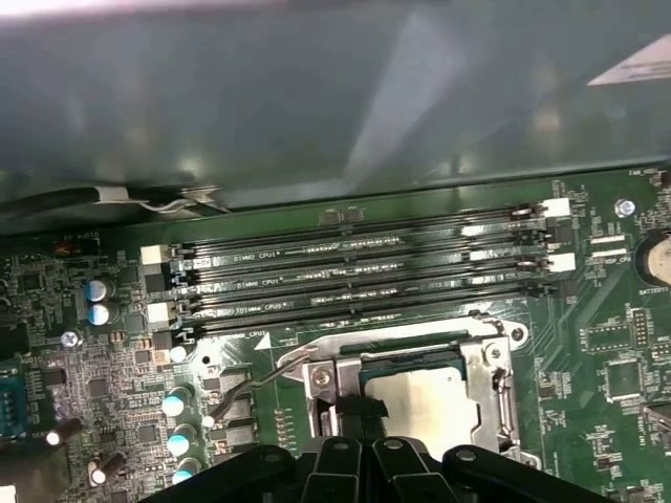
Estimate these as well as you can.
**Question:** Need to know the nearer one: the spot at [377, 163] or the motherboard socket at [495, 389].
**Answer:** the spot at [377, 163]

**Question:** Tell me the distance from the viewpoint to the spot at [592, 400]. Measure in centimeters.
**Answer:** 17.6 cm

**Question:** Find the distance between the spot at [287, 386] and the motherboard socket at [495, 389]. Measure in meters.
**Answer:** 0.084 m

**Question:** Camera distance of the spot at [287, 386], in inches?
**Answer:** 6.6 in

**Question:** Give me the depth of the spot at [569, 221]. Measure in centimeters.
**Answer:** 15.6 cm

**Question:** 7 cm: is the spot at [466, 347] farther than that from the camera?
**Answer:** yes

